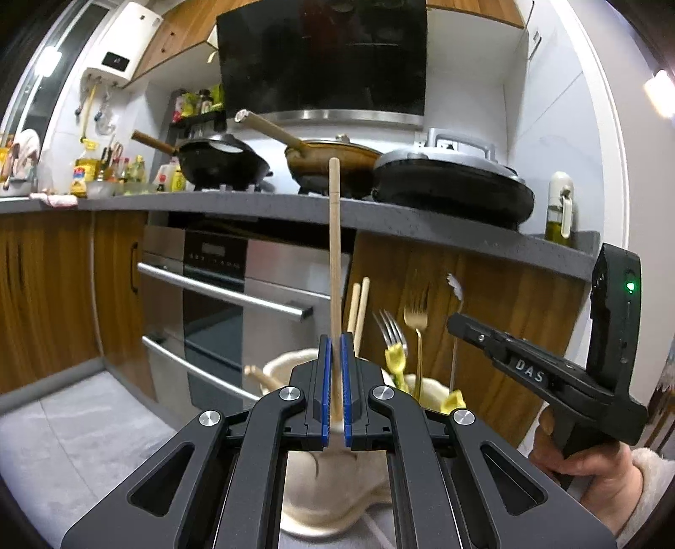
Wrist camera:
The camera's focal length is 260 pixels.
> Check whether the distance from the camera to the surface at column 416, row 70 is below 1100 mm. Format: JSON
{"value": true}
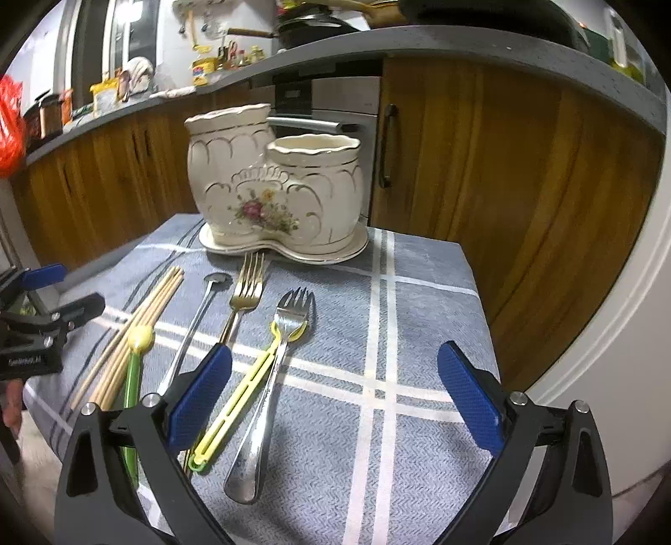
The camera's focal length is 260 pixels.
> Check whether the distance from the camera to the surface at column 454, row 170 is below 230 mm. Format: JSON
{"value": false}
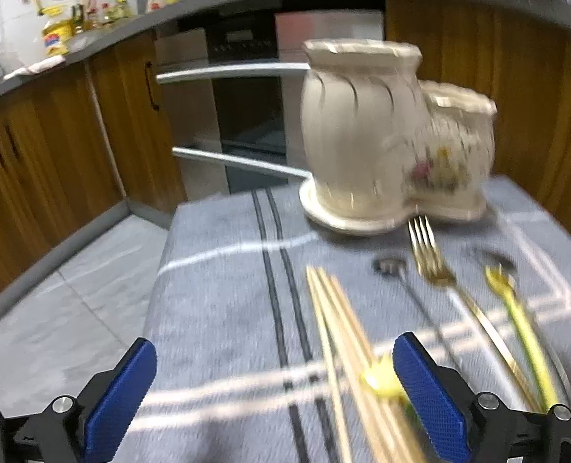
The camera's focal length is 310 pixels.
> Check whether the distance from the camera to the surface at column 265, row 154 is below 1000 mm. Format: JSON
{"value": true}
